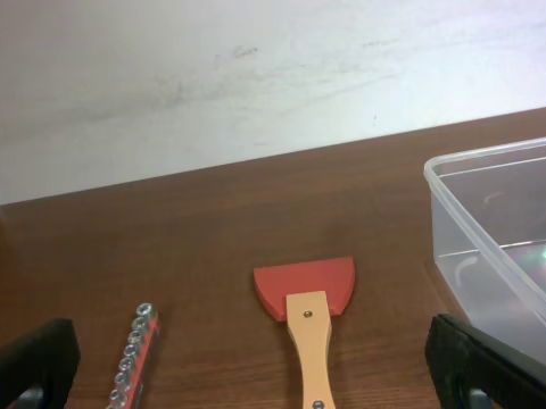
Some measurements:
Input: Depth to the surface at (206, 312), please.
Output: The surface at (206, 312) sits about 33.9 cm away.
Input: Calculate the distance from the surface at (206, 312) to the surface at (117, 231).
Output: About 23.1 cm, straight-line.
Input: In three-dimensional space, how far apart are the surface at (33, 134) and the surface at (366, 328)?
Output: My estimate is 61.2 cm.
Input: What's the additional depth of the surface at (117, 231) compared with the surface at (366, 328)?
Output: That's about 20.2 cm.
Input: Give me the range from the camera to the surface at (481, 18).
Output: Somewhere near 53.6 cm.
